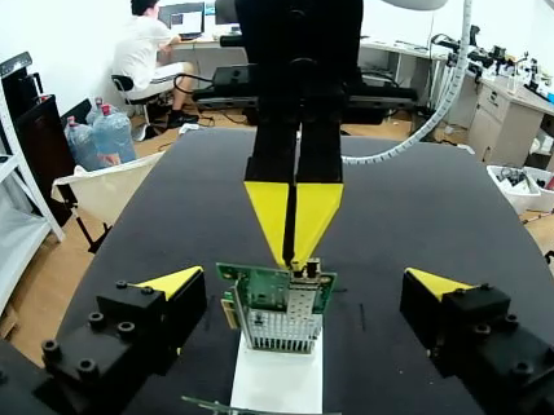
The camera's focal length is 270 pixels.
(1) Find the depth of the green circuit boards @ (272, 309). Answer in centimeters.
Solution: It's 16.5 cm away.
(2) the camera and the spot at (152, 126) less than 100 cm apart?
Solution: nope
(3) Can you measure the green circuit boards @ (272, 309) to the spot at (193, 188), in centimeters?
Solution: Somewhere around 31.1 cm.
